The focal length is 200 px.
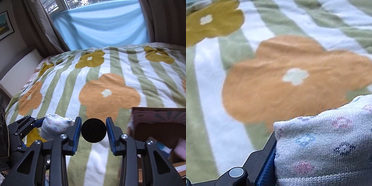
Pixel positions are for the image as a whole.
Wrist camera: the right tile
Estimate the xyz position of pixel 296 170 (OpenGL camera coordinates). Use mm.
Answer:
(6, -34, -87)

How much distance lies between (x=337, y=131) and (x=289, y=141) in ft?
0.076

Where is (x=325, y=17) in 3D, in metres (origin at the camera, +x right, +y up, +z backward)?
(0.125, 0.216, -0.542)

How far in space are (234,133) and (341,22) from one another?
1.300 ft

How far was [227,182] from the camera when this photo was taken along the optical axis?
0.077 metres

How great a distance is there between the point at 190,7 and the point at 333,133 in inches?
30.88

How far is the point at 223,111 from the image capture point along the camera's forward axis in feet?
1.165

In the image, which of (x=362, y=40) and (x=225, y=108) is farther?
(x=362, y=40)

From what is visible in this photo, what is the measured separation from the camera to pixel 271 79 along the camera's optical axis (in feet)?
1.242

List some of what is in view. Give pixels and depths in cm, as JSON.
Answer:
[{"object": "folded pale sock", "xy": [333, 154], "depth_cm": 8.3}]

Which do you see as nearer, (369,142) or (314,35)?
(369,142)

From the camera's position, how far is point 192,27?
60.3 cm

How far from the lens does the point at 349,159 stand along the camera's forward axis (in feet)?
0.269

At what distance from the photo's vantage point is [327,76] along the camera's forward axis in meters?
0.350

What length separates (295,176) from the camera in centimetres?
8.6

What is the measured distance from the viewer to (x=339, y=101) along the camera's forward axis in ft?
1.039

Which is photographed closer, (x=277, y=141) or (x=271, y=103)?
(x=277, y=141)
